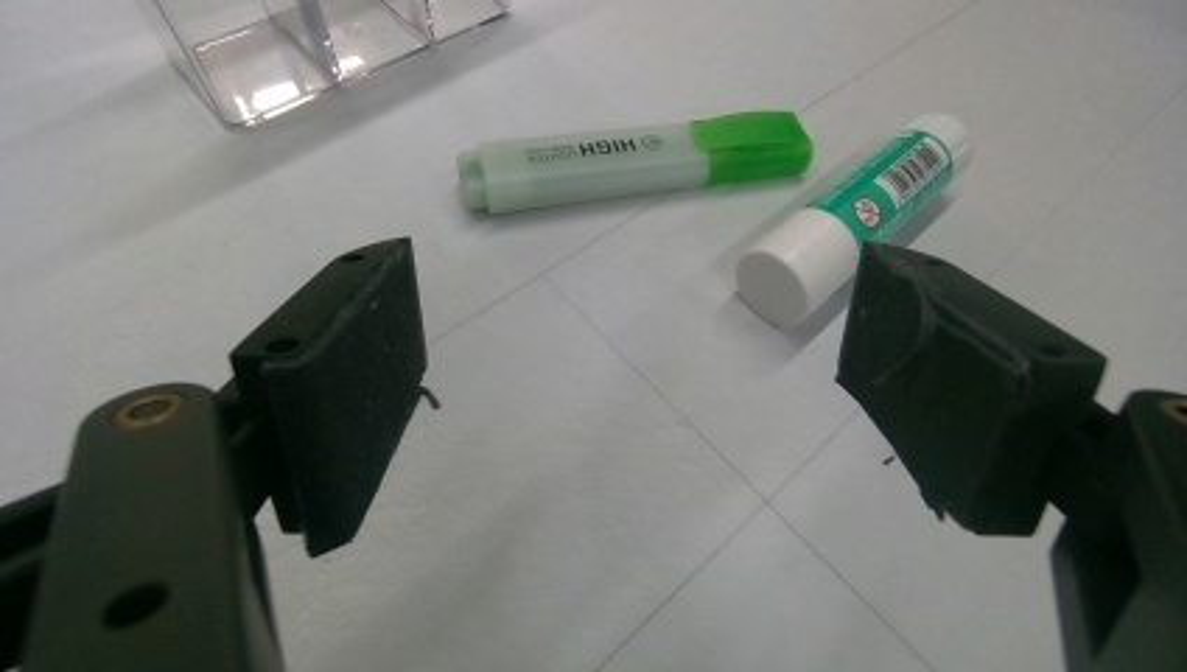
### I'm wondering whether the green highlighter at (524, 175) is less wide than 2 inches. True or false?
true

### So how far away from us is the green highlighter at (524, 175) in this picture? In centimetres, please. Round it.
~19 centimetres

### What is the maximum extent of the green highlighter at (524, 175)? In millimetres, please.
~120 millimetres

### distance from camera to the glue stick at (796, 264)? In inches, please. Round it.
~6 inches

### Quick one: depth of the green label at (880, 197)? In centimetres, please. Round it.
~18 centimetres

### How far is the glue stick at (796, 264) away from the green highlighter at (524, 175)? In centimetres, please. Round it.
~9 centimetres

